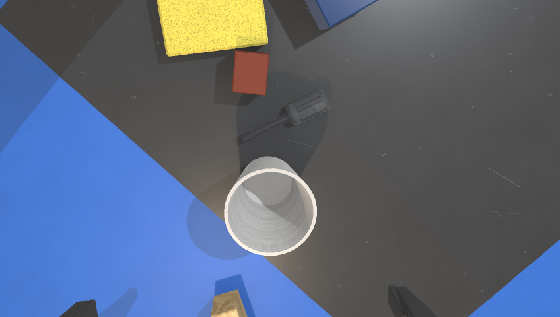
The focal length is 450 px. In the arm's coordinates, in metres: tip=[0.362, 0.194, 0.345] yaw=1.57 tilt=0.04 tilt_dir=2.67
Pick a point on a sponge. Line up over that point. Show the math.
Sponge: at (211, 25)
Where the gripper would land: (251, 132)
Gap right in the image ≈ -0.031 m
Gap up in the image ≈ 0.101 m
Image right, in the arm's axes = (cos(yaw), sin(yaw)) = (cos(1.57), sin(1.57)) = (0.001, 1.000)
Image up, in the arm's axes = (-sin(yaw), cos(yaw)) = (-1.000, 0.001)
Move = gap right · image right + gap up · image up = -0.031 · (0.001, 1.000) + 0.101 · (-1.000, 0.001) = (-0.101, -0.031) m
Target = tip + move = (0.362, 0.194) + (-0.101, -0.031) = (0.261, 0.163) m
Length of the move = √((-0.101)² + (-0.031)²) = 0.106 m
Already lined up (within 0.02 m)? 0.106 ≥ 0.02, so no
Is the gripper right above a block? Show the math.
Block: at (250, 72)
Where the gripper would land: (251, 132)
Gap right in the image ≈ 0.002 m
Gap up in the image ≈ 0.060 m
Image right, in the arm's axes = (cos(yaw), sin(yaw)) = (cos(1.57), sin(1.57)) = (0.001, 1.000)
Image up, in the arm's axes = (-sin(yaw), cos(yaw)) = (-1.000, 0.001)
Move = gap right · image right + gap up · image up = 0.002 · (0.001, 1.000) + 0.060 · (-1.000, 0.001) = (-0.060, 0.002) m
Target = tip + move = (0.362, 0.194) + (-0.060, 0.002) = (0.302, 0.196) m
Length of the move = √((-0.060)² + 0.002²) = 0.060 m
Lined up (within 0.02 m)? 0.060 ≥ 0.02, so no
